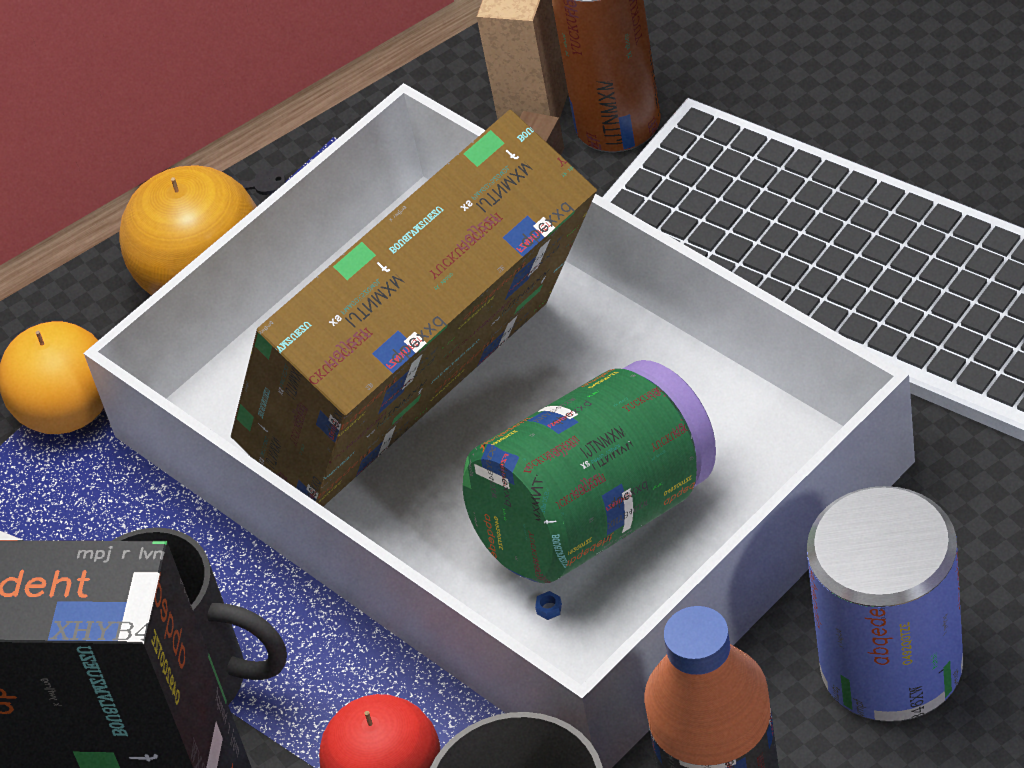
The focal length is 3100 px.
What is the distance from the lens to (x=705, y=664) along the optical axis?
1.440 metres

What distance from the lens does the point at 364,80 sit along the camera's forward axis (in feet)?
10.129

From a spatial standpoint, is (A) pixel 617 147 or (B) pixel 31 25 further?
(B) pixel 31 25

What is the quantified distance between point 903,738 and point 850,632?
0.270 feet

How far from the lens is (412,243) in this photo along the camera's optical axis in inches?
64.77

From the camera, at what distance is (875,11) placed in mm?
1934

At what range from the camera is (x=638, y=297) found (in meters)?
1.796

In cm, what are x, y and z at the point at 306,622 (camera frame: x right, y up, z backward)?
(-11.2, -13.0, -169.1)

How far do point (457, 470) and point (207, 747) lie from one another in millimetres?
273

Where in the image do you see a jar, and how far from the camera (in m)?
(588,470), 1.615 m

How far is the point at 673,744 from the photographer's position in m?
1.474

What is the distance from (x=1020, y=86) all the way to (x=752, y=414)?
0.296m

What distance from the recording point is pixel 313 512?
1643 mm

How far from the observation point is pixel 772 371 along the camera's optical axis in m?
1.739

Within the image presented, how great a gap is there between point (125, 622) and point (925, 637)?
1.310 ft

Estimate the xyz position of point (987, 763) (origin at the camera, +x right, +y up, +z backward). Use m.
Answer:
(0.241, -0.192, -1.574)

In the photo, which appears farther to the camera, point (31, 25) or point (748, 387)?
point (31, 25)

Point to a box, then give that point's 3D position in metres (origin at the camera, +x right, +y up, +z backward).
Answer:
[523,56], at (0.007, 0.196, -1.855)
